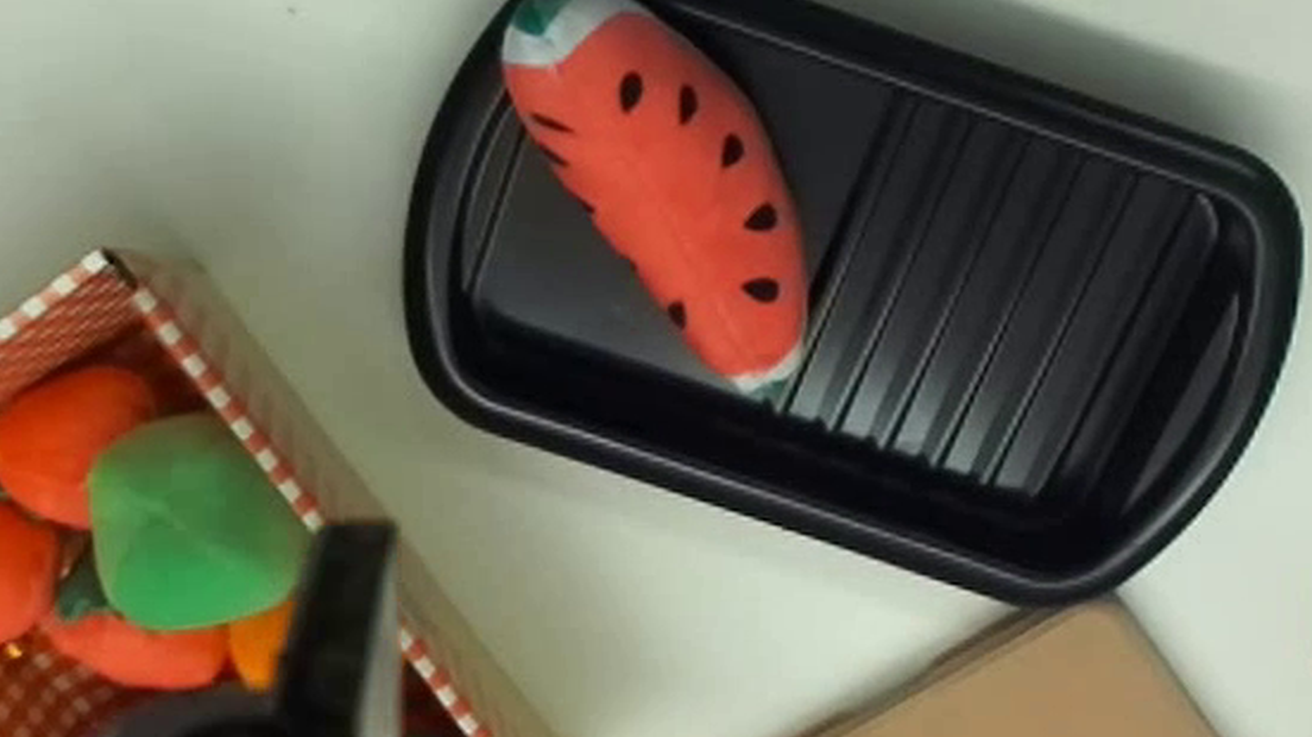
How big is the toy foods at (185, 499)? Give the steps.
True span ≈ 6.1 cm
Endpoints: (159, 419), (227, 624)
Span in the image = √((227 − 159)² + (624 − 419)²) = 216 px
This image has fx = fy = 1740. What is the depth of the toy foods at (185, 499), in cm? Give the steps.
Depth = focal length × true span ÷ span in the image = 1740 × 6.1 ÷ 216 = 49.1 cm
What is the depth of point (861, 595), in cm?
57.2
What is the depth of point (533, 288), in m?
0.542
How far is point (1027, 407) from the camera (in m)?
0.540
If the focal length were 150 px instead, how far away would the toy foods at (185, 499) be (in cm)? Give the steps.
Depth = focal length × true span ÷ span in the image = 150 × 6.1 ÷ 216 = 4.2 cm
